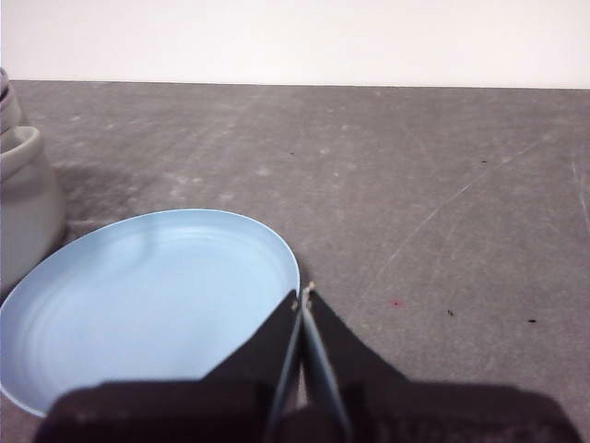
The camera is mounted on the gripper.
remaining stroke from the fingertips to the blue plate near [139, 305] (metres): 0.147
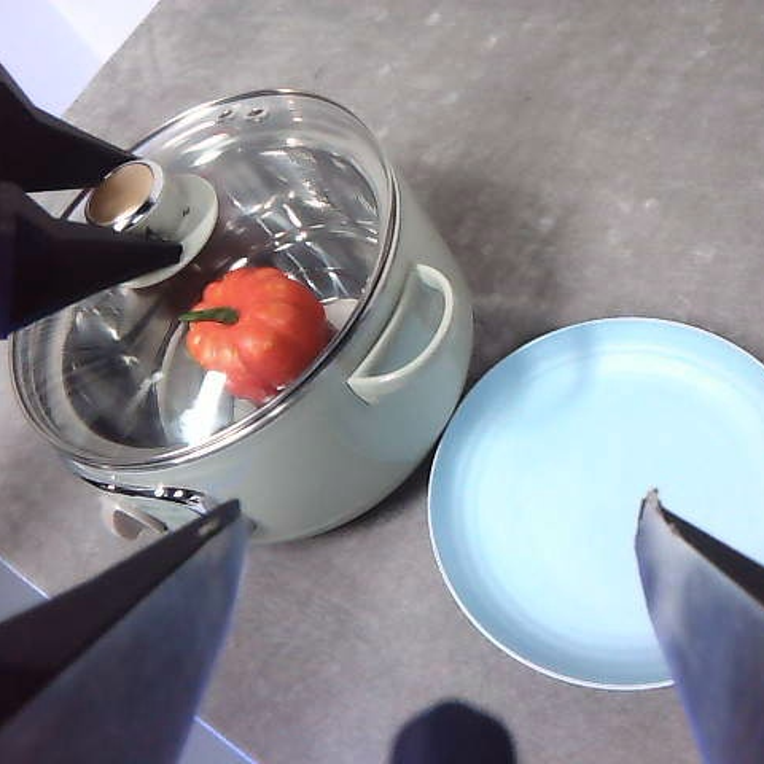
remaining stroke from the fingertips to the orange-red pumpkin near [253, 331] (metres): 0.269
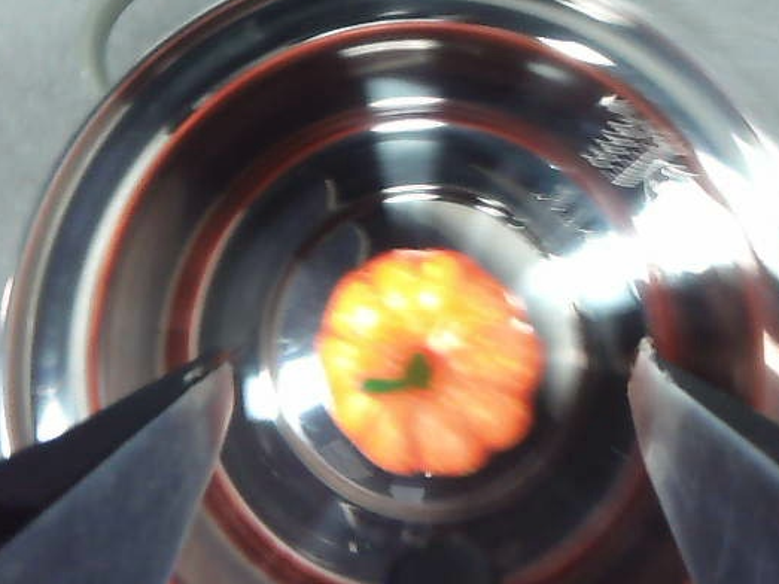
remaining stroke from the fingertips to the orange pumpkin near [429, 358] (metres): 0.069
